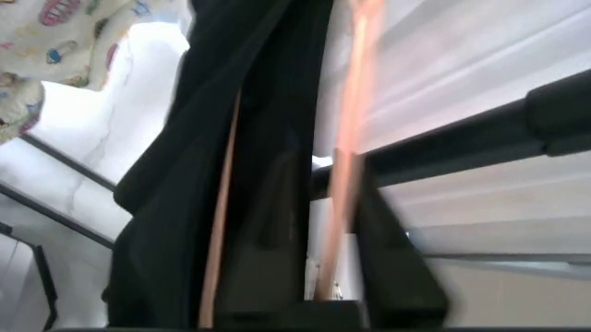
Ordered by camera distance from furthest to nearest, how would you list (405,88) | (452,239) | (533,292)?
(452,239) → (533,292) → (405,88)

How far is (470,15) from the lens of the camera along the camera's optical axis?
0.566 metres

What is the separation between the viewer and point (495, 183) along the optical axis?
34.43 inches

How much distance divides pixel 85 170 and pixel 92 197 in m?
0.087

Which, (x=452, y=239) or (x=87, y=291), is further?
(x=452, y=239)

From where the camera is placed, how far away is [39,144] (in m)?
0.842

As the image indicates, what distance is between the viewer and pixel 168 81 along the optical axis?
105.3 centimetres

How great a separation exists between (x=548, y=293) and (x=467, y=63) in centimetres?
78.0

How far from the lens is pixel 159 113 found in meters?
1.027

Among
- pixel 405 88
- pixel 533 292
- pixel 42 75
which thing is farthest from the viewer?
pixel 533 292

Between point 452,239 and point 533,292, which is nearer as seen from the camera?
point 533,292

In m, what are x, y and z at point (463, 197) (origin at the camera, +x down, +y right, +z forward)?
(0.114, 0.567, 1.000)

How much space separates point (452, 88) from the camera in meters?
0.708

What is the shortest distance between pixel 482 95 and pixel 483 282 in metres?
0.720

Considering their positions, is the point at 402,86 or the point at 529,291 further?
the point at 529,291

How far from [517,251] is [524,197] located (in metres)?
0.293

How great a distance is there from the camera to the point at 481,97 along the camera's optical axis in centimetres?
68.9

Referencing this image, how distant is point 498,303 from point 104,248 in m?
1.266

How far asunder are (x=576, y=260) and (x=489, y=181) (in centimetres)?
38.1

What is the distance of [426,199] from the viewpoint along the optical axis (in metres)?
1.116

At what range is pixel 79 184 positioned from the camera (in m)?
0.884

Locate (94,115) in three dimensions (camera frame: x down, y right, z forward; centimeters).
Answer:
(-15.3, -63.3, 92.8)

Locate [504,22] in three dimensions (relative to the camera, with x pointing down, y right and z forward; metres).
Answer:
(-0.263, 0.388, 0.547)
